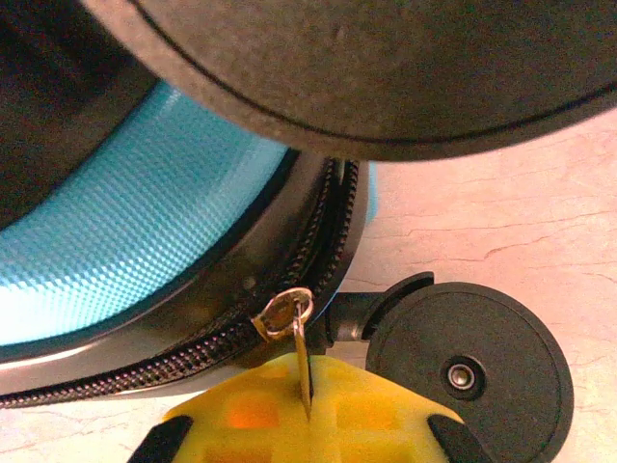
Operator: Taking depth into account, what's the distance between the black wheel at x=469, y=371 and point x=337, y=258, in inches? Tell me briefly.
Robot: It's about 2.4 in.
Operator: I need to know: is point x=312, y=417 over 1 in from the camera? (yes/no)
Robot: yes
Operator: Estimate the camera's range to the black wheel at x=469, y=371. (Unit: inches) Tell me briefly.
Robot: The depth is 4.7 in.
Operator: Depth order question: does point x=562, y=168 come after point x=337, y=258 going away from the camera? (yes/no)
Robot: yes
